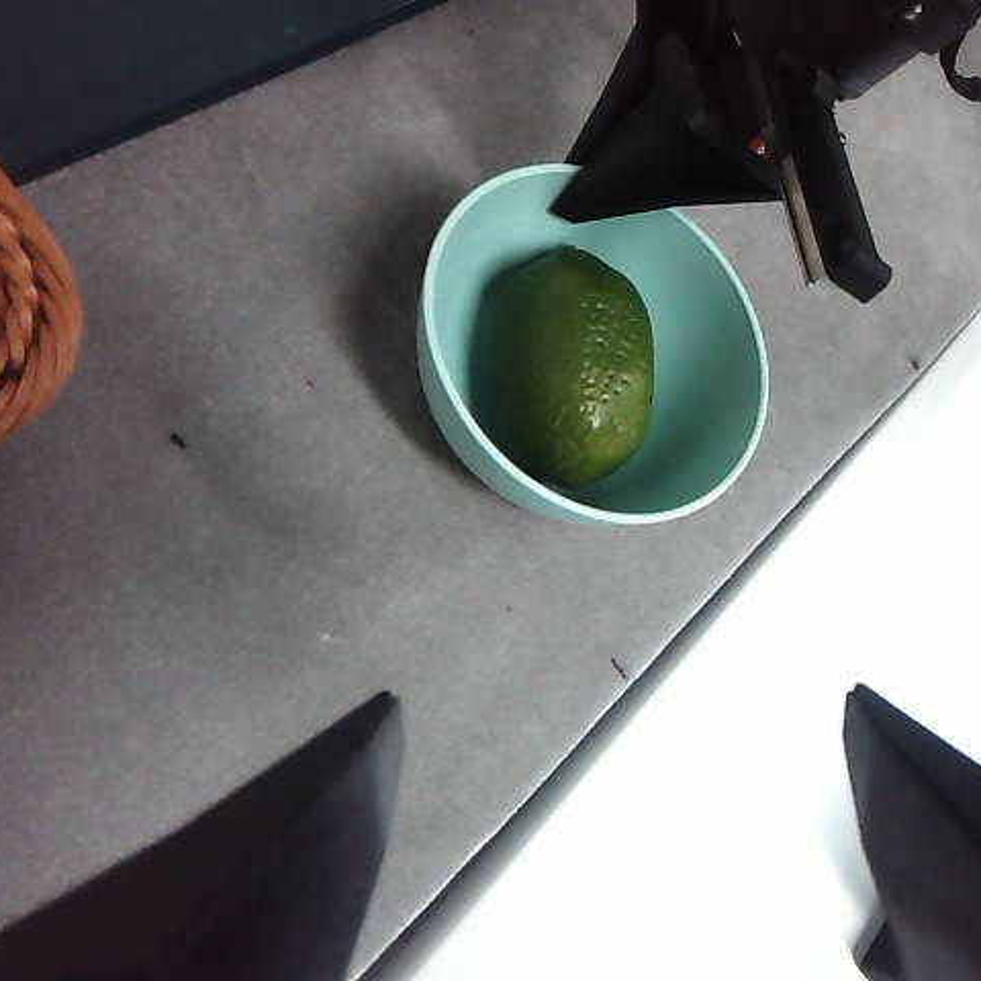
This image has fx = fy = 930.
**Question:** Suppose the robot wants the wicker basket seen at 3,307 to leave its view as fast as possible. Should it rotate the camera right or left?
**Answer:** right

**Question:** If air were blown at the wicker basket seen at 3,307 from the outside inward toward the photo's middle, which way would the wicker basket seen at 3,307 be pushed, right or left?
**Answer:** right

